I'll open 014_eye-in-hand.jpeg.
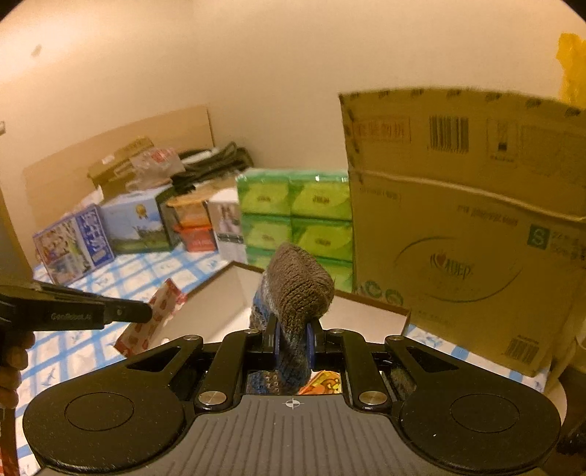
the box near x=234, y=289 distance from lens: 54 centimetres
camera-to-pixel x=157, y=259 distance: 83 centimetres
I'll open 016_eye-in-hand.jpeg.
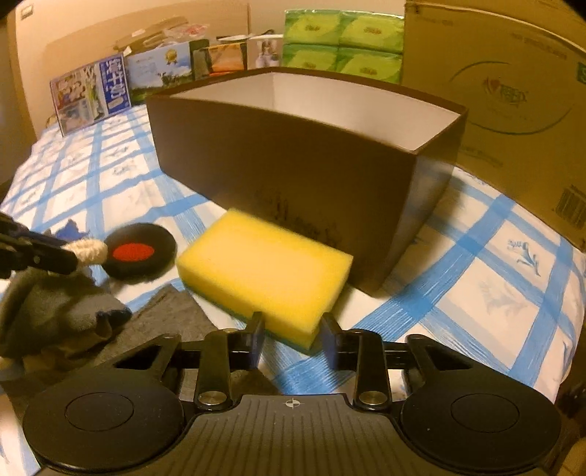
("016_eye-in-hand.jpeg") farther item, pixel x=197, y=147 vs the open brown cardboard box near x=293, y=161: Pixel x=197, y=147
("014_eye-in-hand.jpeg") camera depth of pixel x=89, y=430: 4 centimetres
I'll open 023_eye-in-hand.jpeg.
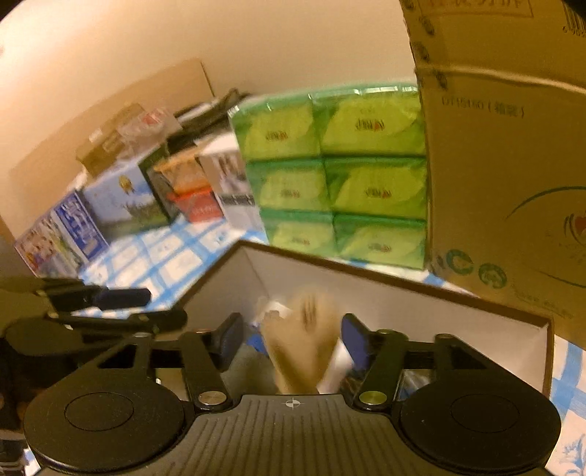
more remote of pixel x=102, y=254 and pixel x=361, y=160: Pixel x=102, y=254
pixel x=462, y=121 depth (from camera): 19 centimetres
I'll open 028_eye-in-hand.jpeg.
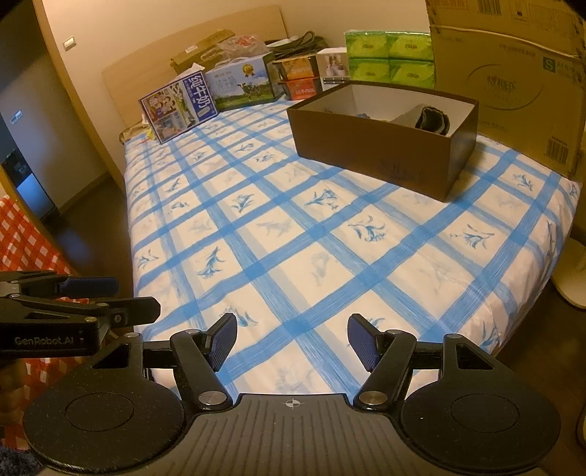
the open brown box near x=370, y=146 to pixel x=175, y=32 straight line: 173 centimetres
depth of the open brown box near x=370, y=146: 44 centimetres
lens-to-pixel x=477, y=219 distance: 36 centimetres
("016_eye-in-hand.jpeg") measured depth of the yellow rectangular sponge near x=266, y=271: 16 centimetres
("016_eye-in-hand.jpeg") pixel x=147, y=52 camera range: 63 centimetres
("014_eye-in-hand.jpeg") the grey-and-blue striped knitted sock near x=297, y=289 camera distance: 12 centimetres
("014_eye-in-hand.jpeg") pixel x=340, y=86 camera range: 92 centimetres
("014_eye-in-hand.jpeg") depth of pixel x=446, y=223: 33 centimetres
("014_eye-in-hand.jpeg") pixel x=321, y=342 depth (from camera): 10 centimetres
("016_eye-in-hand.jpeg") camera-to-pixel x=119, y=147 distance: 46 centimetres
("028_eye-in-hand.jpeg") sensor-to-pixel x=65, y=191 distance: 220 centimetres
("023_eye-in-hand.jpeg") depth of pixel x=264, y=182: 41 centimetres
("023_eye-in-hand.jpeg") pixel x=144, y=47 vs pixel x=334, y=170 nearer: Pixel x=334, y=170
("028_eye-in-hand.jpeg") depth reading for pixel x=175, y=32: 122 centimetres
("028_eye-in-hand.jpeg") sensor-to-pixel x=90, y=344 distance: 11 centimetres
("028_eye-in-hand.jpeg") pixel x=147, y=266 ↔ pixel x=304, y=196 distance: 32 centimetres
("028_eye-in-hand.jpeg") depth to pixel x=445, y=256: 33 centimetres
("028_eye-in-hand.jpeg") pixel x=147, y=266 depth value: 46 centimetres
